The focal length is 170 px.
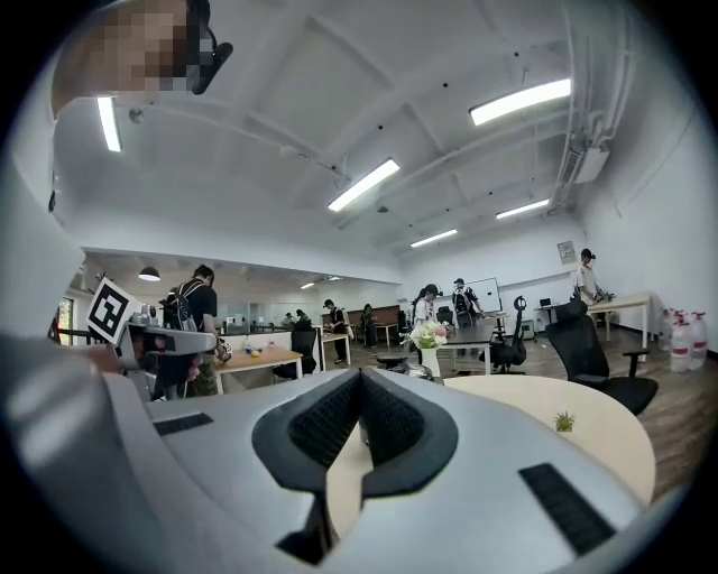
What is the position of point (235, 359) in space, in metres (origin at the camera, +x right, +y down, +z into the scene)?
(-1.470, 0.848, 1.599)

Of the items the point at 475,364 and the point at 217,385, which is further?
the point at 475,364

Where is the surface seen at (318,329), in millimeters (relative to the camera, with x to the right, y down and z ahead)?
(-928, 907, 3459)

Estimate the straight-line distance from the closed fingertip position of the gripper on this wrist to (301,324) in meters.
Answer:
2.99

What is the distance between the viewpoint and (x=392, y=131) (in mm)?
2026

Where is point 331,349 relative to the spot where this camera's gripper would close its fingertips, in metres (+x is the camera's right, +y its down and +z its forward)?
(-1.081, 2.206, 5.689)

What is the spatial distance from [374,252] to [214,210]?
4286mm

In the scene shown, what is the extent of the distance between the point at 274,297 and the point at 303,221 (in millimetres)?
3876

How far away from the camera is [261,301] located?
606.3cm

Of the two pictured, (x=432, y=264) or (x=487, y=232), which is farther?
(x=432, y=264)

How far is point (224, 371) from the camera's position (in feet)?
4.15

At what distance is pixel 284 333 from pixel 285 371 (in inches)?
31.06

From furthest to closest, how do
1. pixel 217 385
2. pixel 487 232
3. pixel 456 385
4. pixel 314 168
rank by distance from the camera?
pixel 487 232, pixel 314 168, pixel 217 385, pixel 456 385

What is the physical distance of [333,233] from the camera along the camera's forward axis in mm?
4238

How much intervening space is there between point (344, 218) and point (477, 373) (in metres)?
4.28

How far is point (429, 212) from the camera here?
13.064ft

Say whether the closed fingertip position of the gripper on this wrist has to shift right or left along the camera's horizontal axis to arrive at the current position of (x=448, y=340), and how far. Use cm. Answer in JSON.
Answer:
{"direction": "right", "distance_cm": 109.1}

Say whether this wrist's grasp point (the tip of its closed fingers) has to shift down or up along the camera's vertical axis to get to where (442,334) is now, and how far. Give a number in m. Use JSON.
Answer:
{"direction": "down", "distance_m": 0.179}

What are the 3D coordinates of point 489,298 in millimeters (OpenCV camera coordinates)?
(3577, 349, 4070)

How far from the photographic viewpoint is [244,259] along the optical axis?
2610 millimetres

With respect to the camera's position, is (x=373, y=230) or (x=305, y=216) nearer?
(x=305, y=216)

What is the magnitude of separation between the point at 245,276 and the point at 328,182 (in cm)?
530.7

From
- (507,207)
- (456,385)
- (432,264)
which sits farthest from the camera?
(432,264)

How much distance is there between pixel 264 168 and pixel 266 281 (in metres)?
4.67

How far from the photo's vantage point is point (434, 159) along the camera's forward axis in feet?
8.19

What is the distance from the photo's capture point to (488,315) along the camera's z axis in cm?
389.1

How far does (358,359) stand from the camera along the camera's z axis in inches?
175.40
